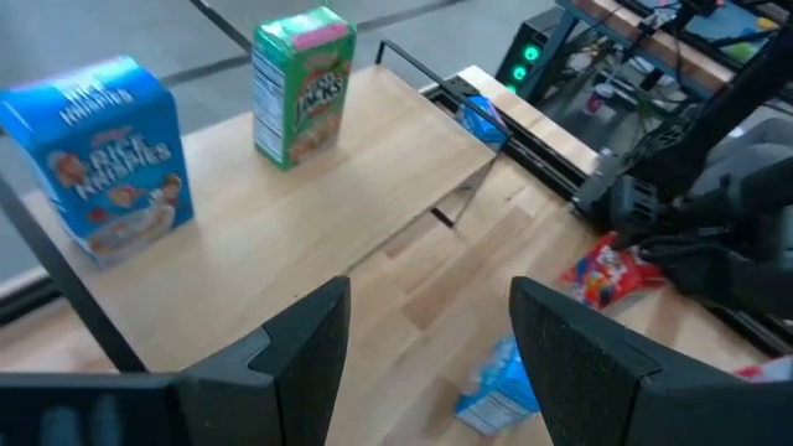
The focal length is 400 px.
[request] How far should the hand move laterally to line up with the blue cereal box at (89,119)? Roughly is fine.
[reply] Left 169 mm
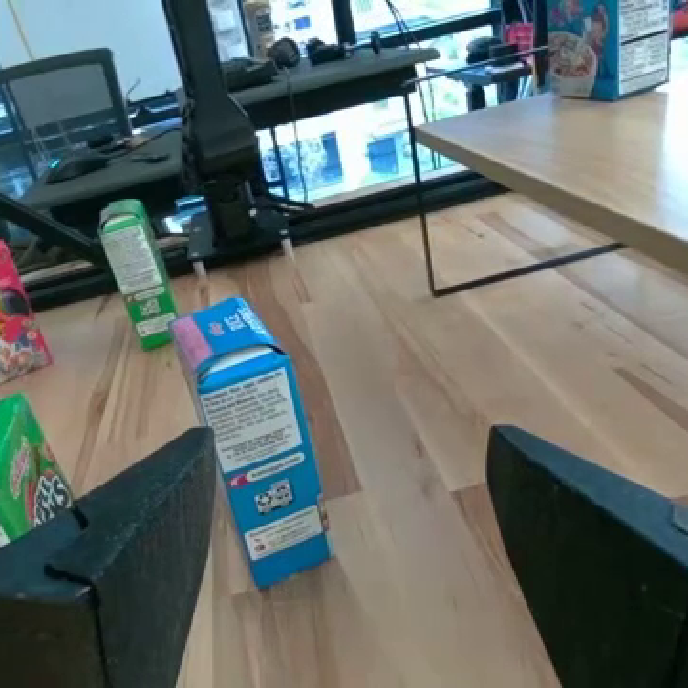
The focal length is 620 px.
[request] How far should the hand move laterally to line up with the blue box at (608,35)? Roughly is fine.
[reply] Right 187 mm
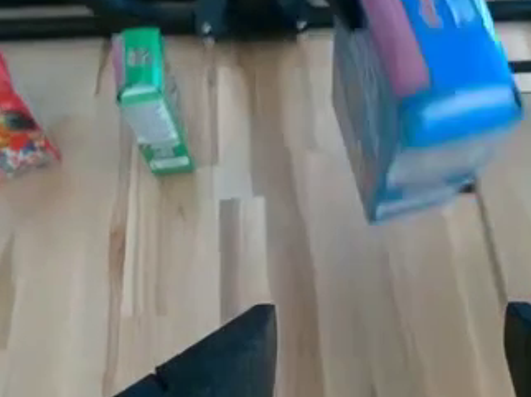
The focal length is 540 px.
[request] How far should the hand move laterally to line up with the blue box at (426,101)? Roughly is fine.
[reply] Right 11 mm
